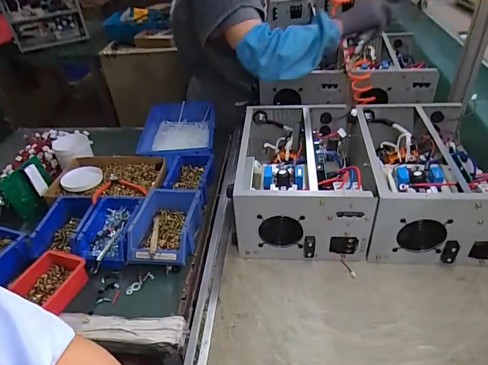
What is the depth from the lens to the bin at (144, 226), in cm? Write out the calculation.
Edge pixels: (164, 189), (164, 264)
Physical span across the view ≈ 16.9 cm
Span in the image = 264 - 189 = 75 px
Focal length ≈ 370 px
Distance from the camera = focal length × physical span / span in the image = 370 × 16.9 / 75 = 83.4 cm
